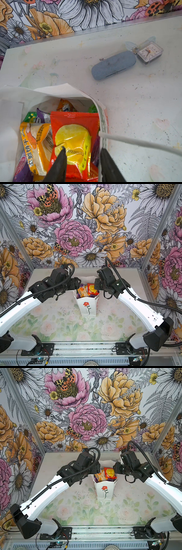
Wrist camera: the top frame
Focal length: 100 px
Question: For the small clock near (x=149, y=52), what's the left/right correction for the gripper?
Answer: With respect to the gripper tips, the lateral displacement of the small clock near (x=149, y=52) is 0.227 m to the right.

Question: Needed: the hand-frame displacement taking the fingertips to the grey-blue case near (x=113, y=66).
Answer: In gripper coordinates, the offset from the fingertips to the grey-blue case near (x=113, y=66) is 0.112 m to the right, 0.015 m up and 0.302 m forward.

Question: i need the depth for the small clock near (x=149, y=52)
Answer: From the lens, the small clock near (x=149, y=52) is about 0.343 m away.

